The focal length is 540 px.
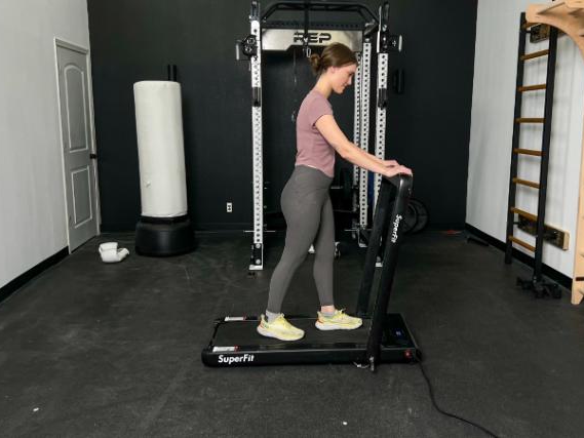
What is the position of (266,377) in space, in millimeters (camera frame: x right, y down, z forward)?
(-118, 735, 2518)

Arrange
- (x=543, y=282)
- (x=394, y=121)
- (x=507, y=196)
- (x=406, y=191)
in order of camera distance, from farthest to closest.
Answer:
1. (x=394, y=121)
2. (x=507, y=196)
3. (x=543, y=282)
4. (x=406, y=191)

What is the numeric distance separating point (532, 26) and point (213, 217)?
3490 millimetres

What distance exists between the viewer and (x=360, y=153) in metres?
2.39

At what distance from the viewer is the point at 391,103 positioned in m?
5.67

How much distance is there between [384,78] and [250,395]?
9.40 feet

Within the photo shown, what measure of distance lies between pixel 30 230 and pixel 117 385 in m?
2.05

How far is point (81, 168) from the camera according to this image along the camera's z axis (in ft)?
17.1

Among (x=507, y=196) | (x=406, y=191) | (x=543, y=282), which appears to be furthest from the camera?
(x=507, y=196)

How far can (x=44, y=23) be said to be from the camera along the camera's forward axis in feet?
14.5

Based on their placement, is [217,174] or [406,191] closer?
[406,191]

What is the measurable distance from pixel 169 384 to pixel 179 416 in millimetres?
308

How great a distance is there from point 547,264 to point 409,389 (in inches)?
88.9

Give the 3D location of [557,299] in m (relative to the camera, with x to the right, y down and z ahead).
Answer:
(1.76, 0.53, 3.54)

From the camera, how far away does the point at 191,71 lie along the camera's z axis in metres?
5.55

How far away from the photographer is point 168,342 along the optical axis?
298 cm

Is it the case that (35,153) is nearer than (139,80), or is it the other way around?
(35,153)

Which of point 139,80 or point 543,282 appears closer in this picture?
point 543,282

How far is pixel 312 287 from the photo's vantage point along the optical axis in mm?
3876

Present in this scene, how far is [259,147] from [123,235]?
6.91 feet

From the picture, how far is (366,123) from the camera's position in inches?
194

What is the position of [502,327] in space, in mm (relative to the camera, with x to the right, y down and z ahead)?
(1215, 628, 3096)

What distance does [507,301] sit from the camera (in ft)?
11.6
